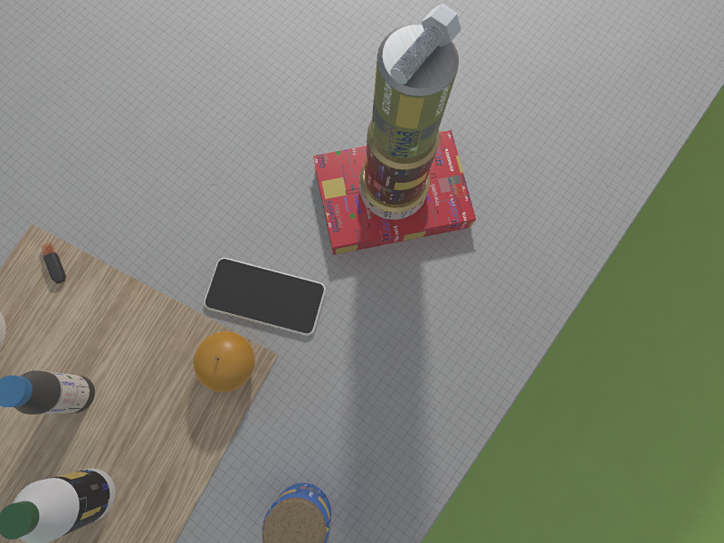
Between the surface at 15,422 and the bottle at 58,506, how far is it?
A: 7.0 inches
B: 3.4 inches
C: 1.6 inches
A
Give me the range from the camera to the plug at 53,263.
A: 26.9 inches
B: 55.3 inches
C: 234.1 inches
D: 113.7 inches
A
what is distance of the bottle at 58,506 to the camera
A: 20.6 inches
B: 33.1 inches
A
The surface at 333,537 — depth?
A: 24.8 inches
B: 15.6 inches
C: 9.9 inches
A
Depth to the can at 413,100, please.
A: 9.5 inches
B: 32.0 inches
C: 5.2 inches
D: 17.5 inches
D
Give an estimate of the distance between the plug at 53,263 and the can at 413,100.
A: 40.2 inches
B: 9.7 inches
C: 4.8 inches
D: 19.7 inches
D
